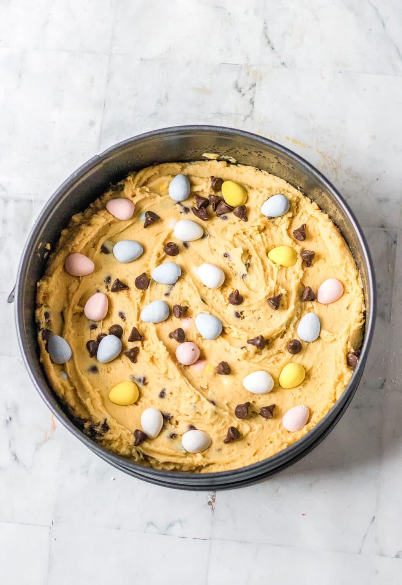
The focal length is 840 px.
Check whether the distance from the camera to pixel <10, 410> exceeds 0.35 m.
yes

For the log: distance between the cookie dough at <237, 322> and pixel <345, 38>?
It comes to 0.23 m.

The cookie dough — depth?
0.57 m, roughly.

